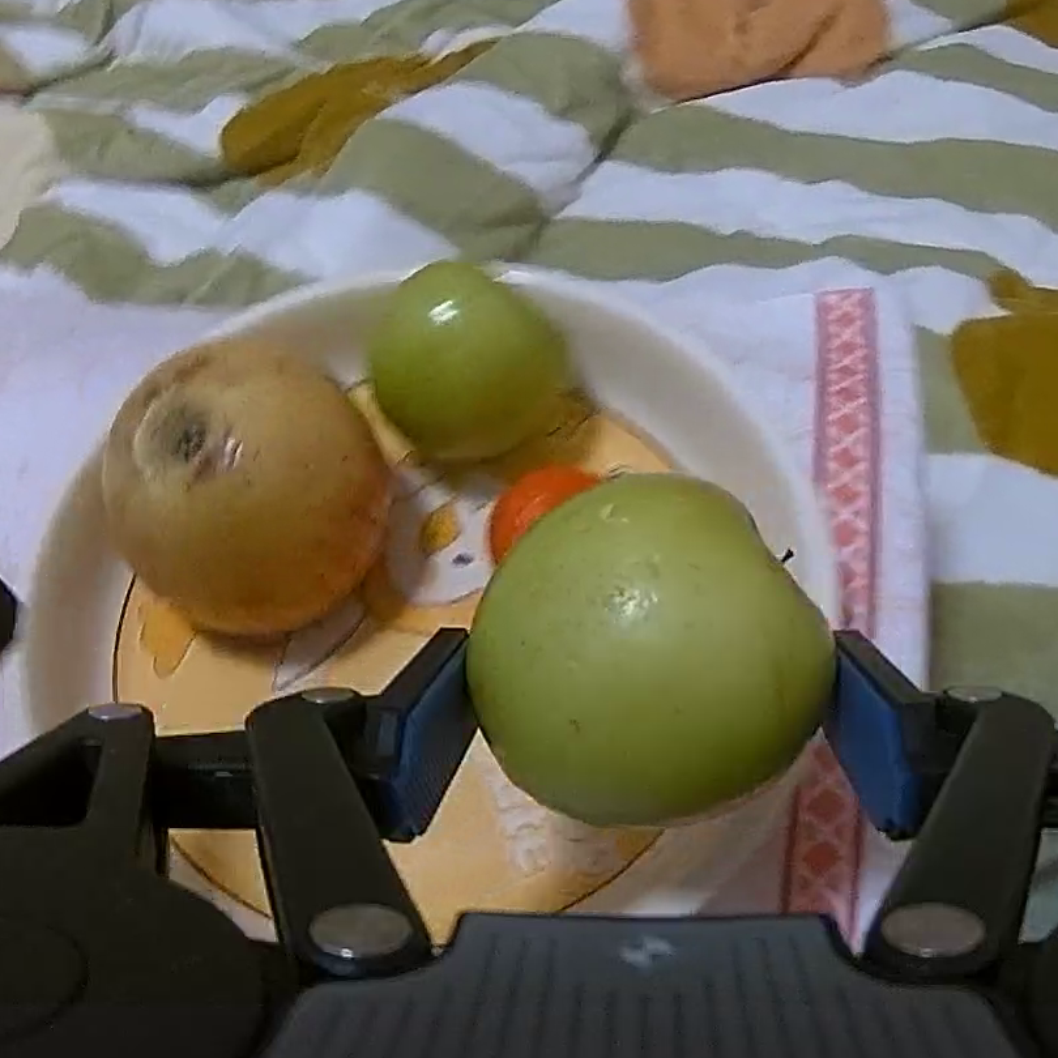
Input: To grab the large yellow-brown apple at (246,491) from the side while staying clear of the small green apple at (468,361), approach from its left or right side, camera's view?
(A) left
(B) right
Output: A
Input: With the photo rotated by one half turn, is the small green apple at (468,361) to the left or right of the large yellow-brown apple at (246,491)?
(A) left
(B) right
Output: A
